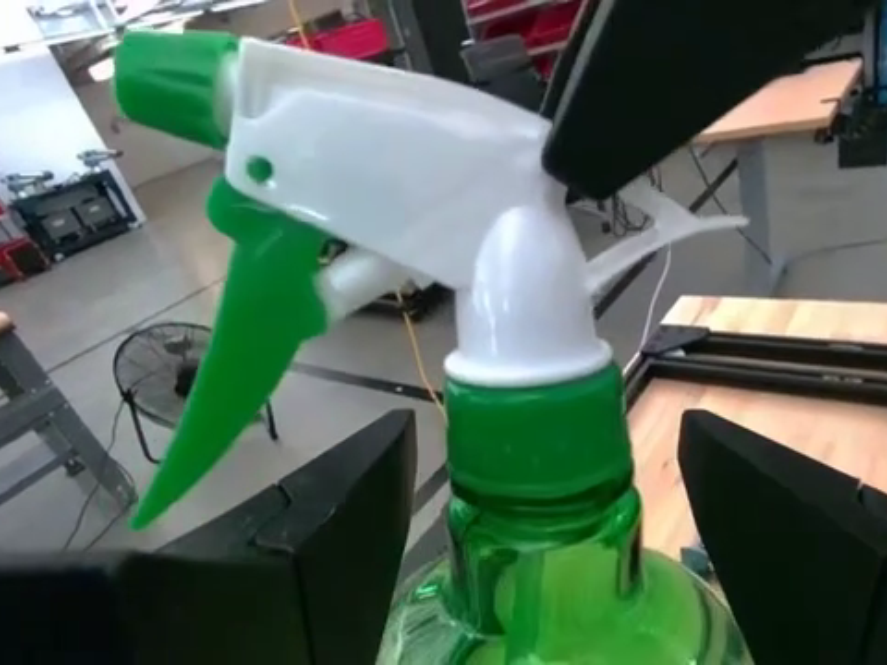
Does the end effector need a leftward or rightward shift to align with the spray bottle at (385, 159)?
left
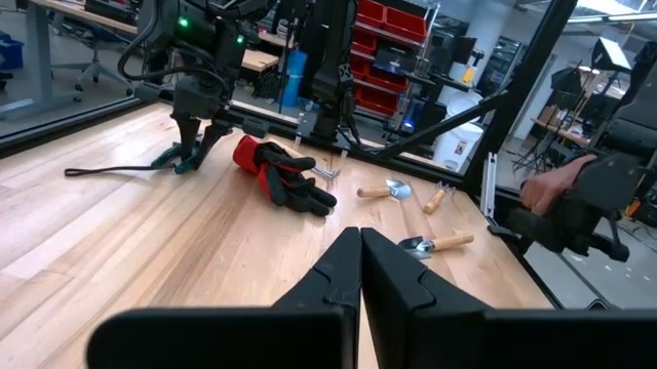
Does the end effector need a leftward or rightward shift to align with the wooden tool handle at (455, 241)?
right
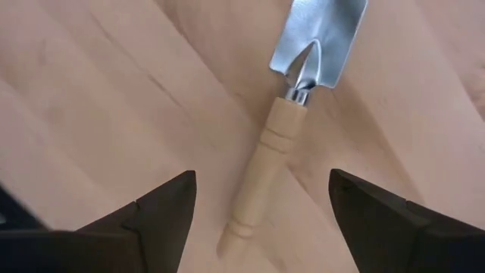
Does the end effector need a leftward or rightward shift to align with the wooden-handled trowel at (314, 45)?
right
